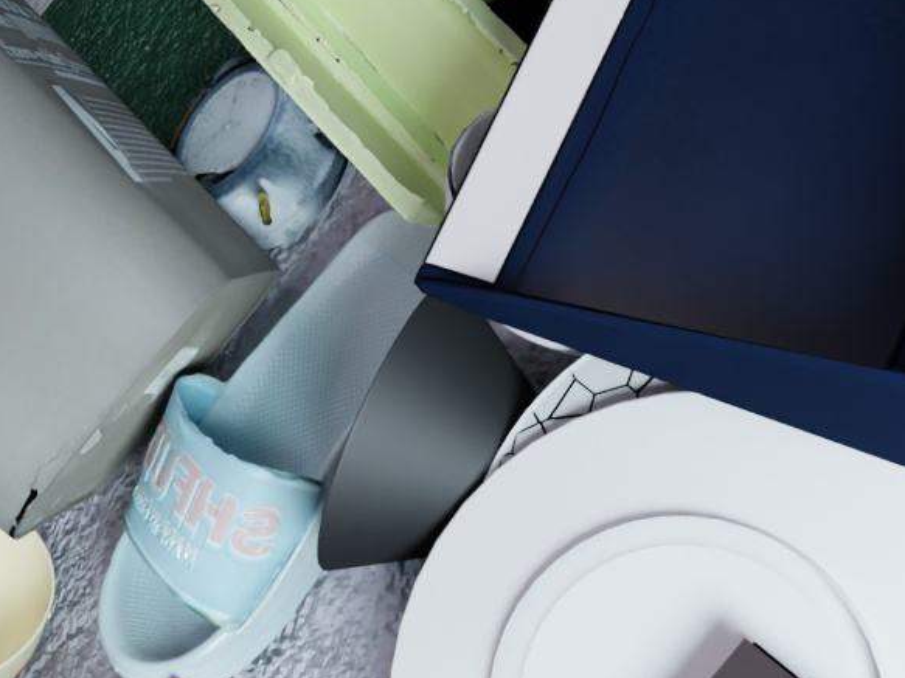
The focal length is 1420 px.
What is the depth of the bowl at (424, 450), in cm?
54.3
